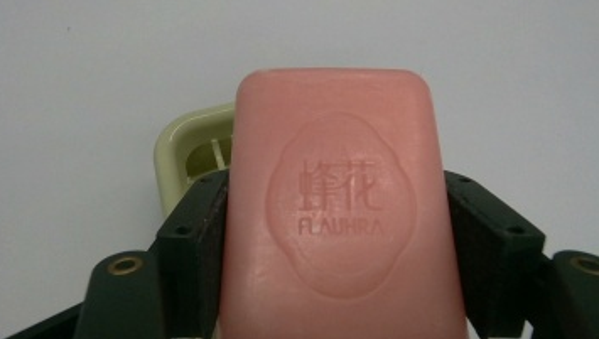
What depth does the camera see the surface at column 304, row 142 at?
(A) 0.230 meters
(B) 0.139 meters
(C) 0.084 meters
C
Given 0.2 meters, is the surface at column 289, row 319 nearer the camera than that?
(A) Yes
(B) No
A
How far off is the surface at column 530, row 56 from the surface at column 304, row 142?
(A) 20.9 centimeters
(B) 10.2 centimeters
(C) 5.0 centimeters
A
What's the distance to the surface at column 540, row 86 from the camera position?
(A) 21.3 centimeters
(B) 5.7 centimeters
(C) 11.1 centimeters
A
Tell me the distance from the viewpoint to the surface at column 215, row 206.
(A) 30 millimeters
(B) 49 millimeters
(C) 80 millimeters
C
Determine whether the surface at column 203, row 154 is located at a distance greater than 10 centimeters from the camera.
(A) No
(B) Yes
B
